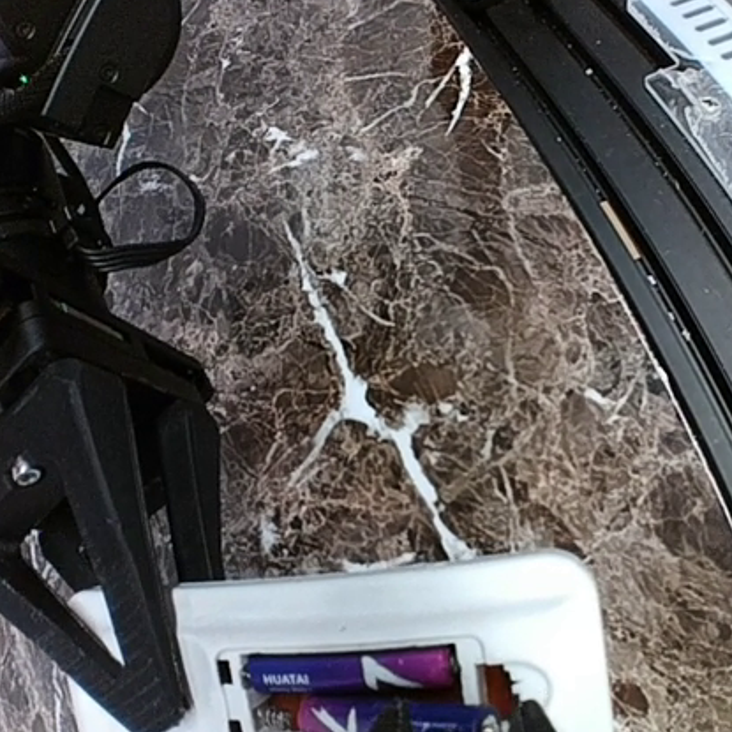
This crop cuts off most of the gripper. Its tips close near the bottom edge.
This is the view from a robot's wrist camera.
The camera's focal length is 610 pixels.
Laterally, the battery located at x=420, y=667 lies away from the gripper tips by 0.8 cm to the left.
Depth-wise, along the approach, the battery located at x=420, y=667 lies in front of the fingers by 1.5 cm.
